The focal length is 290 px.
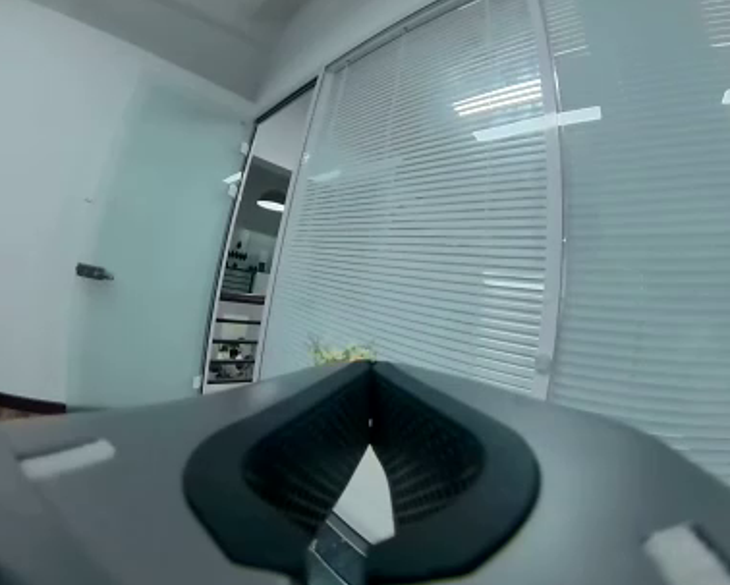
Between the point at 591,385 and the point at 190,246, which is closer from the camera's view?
the point at 591,385

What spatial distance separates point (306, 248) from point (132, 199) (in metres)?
1.361

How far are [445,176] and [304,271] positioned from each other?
670 millimetres

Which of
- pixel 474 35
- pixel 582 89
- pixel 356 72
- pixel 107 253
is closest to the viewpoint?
pixel 582 89

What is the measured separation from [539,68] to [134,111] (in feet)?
7.395

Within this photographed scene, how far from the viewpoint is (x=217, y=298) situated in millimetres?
2019

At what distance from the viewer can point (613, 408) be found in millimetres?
429

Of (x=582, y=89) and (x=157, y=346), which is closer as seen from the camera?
(x=582, y=89)

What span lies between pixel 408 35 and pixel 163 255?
1945 mm

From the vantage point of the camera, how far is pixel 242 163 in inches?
76.87

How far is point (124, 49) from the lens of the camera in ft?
3.908

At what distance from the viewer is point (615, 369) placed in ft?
1.423

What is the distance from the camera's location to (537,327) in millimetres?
549

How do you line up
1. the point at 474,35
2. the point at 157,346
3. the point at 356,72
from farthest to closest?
the point at 157,346 → the point at 356,72 → the point at 474,35

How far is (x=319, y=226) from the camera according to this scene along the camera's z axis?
112.8 centimetres

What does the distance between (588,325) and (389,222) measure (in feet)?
1.970

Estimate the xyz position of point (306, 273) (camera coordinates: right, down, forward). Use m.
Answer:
(-0.234, -0.072, 1.152)

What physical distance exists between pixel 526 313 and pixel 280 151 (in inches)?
88.40

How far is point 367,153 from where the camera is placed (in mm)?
986

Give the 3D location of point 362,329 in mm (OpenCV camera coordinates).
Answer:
(-9, 113, 909)

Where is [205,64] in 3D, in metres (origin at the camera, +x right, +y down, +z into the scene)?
(-1.250, -1.654, 1.608)

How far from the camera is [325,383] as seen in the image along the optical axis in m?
0.097

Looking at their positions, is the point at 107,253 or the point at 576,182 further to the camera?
the point at 107,253
